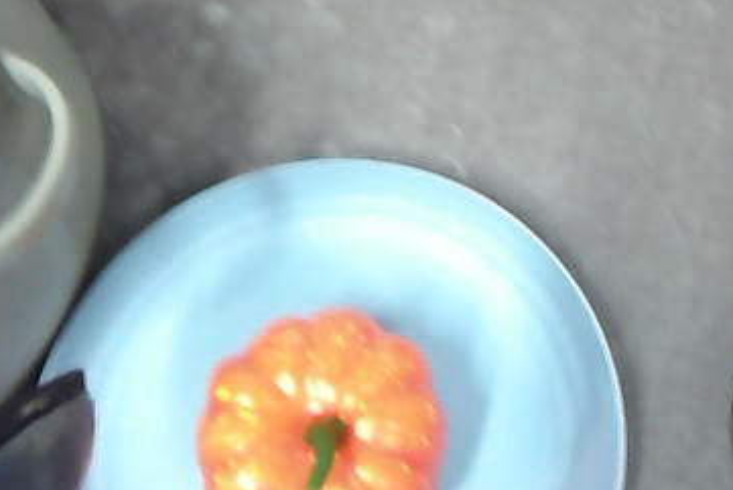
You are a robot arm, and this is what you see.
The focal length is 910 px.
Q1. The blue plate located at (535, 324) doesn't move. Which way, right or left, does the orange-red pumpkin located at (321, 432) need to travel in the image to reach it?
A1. right

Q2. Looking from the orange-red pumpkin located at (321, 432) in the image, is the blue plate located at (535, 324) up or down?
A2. up

